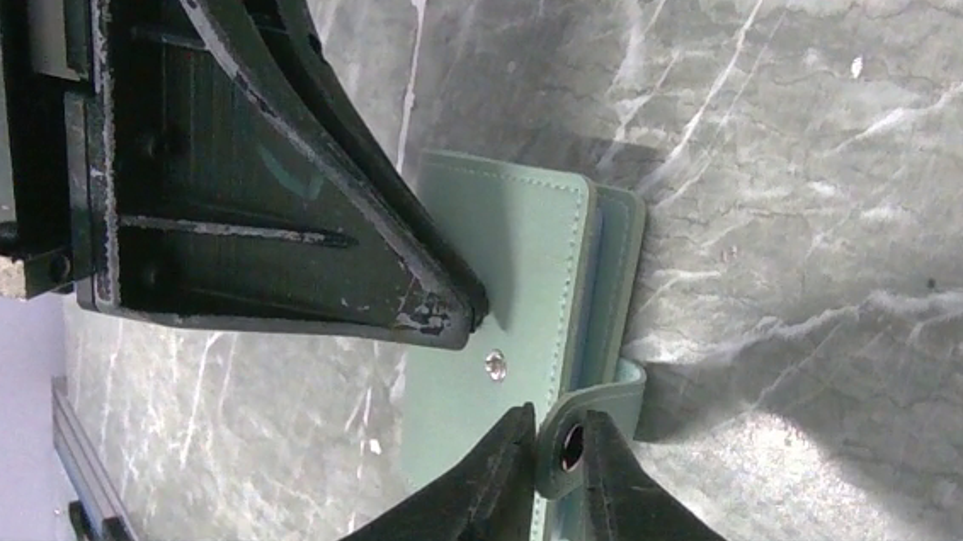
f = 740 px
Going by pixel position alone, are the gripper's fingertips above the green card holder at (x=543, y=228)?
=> no
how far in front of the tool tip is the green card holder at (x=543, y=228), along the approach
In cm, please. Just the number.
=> 5.1
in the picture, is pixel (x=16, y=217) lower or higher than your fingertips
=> higher
